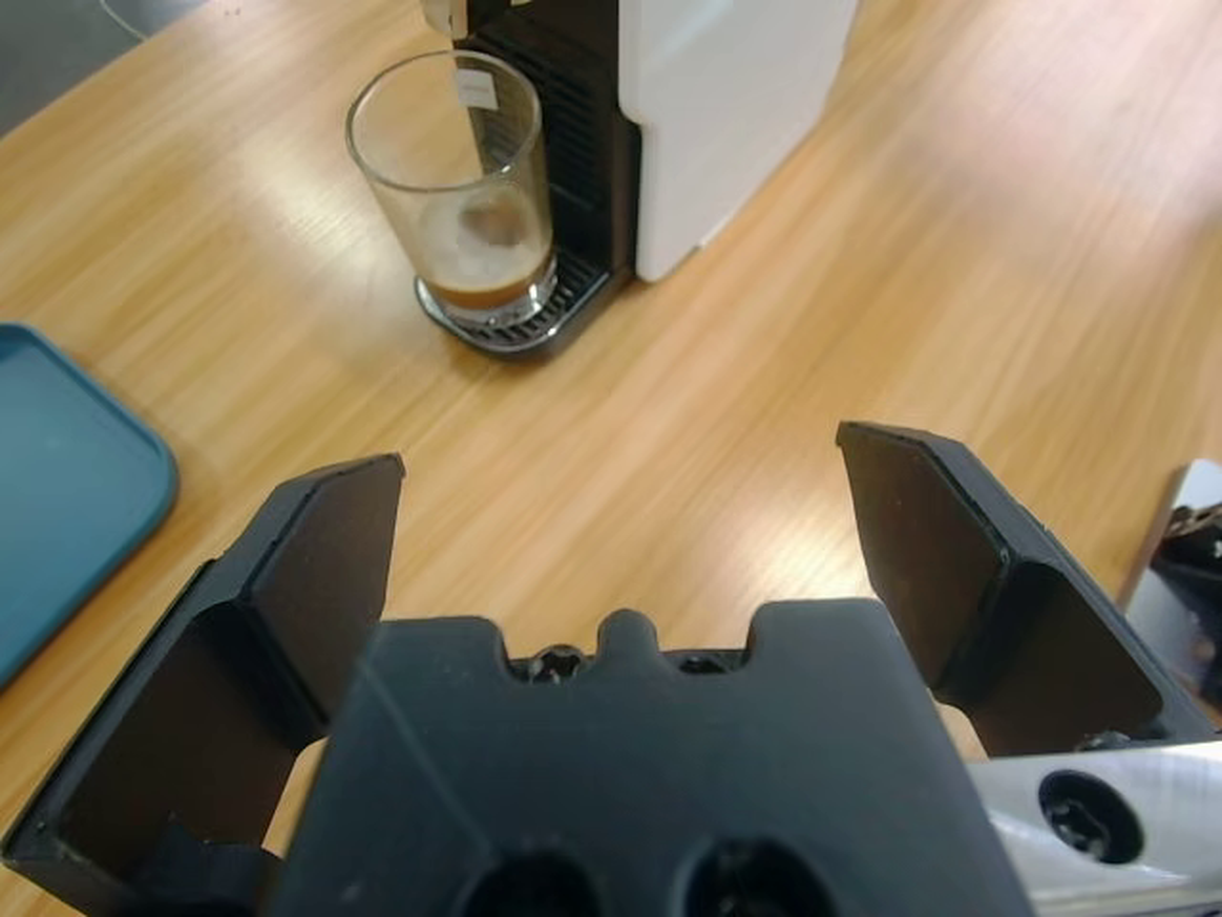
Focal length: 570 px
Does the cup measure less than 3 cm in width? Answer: no
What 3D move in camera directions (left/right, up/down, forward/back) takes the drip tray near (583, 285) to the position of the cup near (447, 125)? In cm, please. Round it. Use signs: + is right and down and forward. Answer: (-5, -5, -4)
